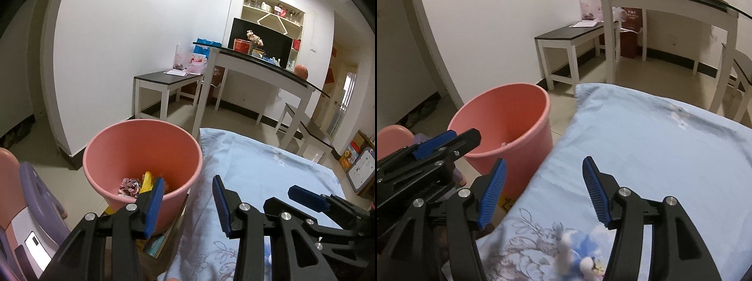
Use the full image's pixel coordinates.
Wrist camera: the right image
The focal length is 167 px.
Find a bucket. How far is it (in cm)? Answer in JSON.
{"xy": [503, 122], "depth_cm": 44.1}
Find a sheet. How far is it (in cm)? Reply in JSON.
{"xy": [655, 141], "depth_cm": 22.8}
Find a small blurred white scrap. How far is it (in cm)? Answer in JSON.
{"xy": [562, 256], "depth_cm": 13.7}
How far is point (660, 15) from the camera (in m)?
1.141
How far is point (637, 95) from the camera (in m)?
0.299
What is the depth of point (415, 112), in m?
1.557
